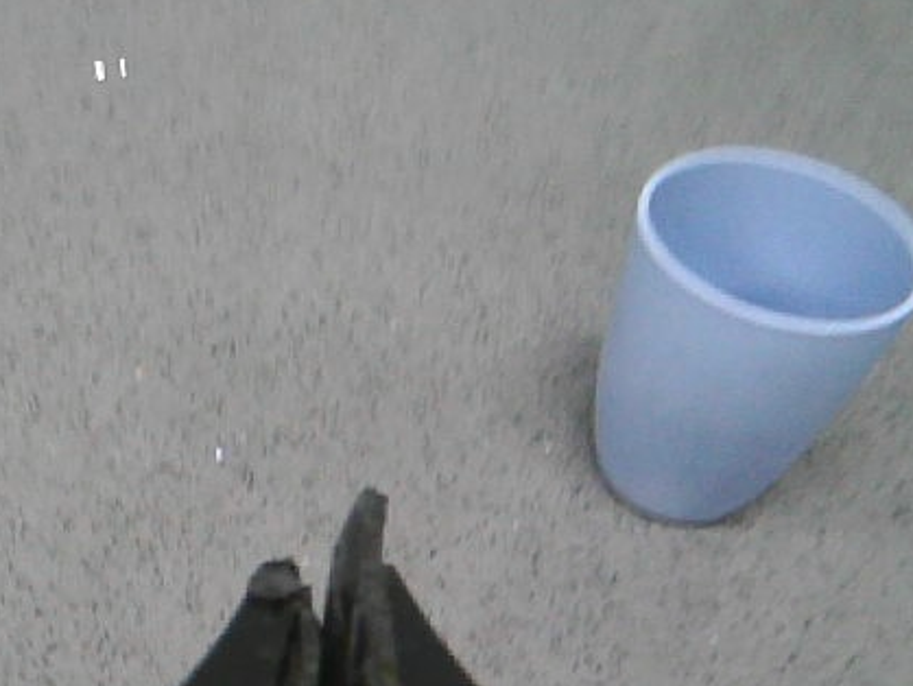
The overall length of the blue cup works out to 4.6 in.
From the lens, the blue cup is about 13.5 in away.
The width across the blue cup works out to 2.8 in.
